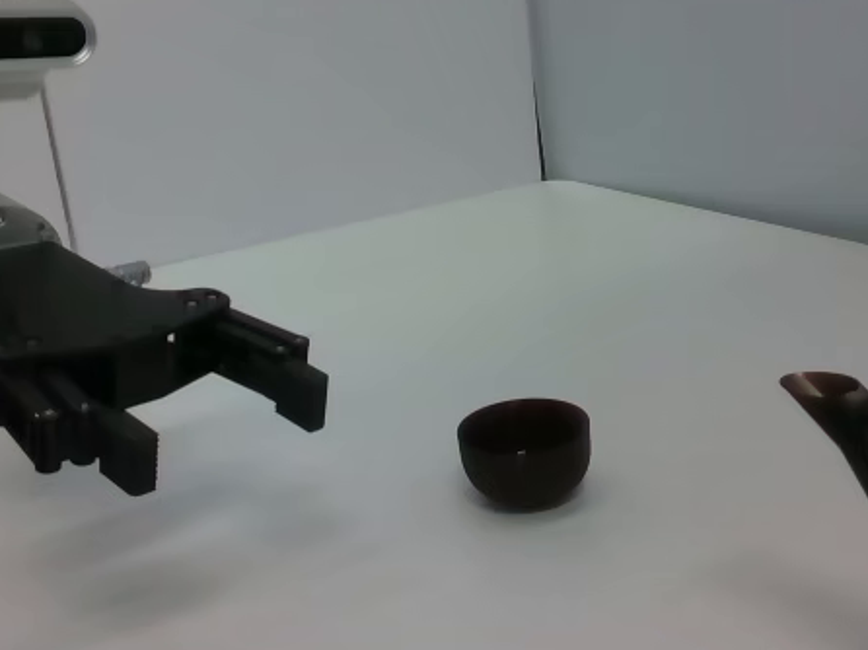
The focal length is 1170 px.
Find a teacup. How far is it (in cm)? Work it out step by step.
Position in the image: (524, 450)
Edge pixels: (462, 455), (590, 455)
Apparent size = 590 − 462 = 128 px
Actual size ≈ 4.9 cm
Distance = focal length × actual size / apparent size = 1170 × 4.9 / 128 = 44.8 cm
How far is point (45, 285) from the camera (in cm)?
41.8
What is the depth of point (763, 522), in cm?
42.1
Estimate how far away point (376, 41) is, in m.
0.944
